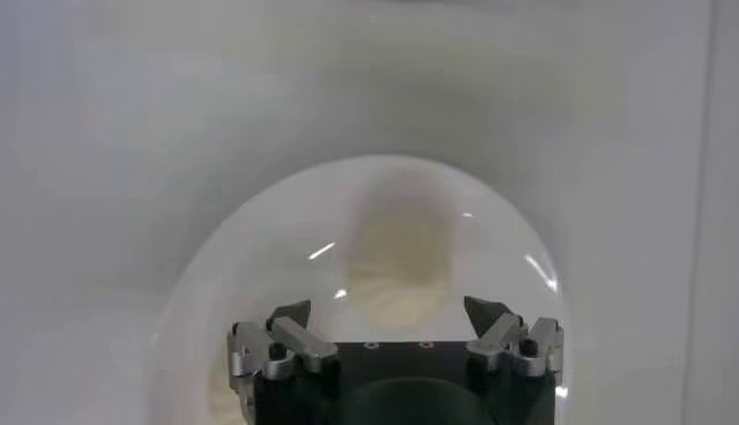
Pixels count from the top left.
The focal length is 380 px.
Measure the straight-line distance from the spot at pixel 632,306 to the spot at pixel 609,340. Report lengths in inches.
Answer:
1.5 inches
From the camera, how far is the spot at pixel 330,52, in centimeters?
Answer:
27.4 centimeters
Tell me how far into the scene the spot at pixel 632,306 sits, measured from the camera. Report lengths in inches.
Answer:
13.7 inches
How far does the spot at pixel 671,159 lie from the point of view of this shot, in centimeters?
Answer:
35.1 centimeters
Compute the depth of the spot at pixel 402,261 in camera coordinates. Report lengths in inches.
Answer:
11.4 inches
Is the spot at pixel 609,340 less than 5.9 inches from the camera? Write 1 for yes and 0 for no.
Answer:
0
